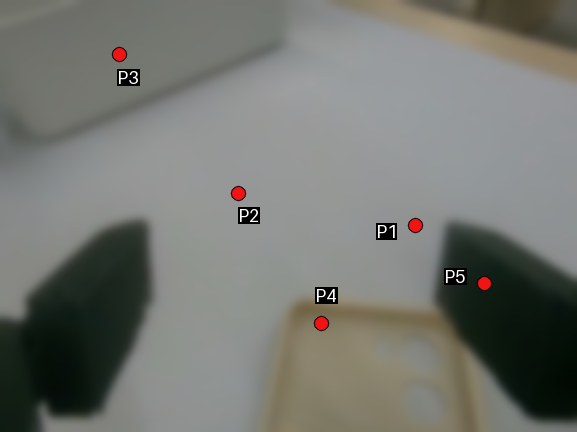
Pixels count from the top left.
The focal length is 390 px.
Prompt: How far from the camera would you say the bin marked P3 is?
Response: About 0.300 metres

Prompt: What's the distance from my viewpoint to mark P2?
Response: About 0.256 metres

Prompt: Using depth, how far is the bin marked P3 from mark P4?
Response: About 0.258 metres

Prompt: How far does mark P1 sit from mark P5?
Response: About 0.149 metres

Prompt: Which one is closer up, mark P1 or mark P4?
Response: Mark P4

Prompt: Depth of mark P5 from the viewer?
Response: About 0.084 metres

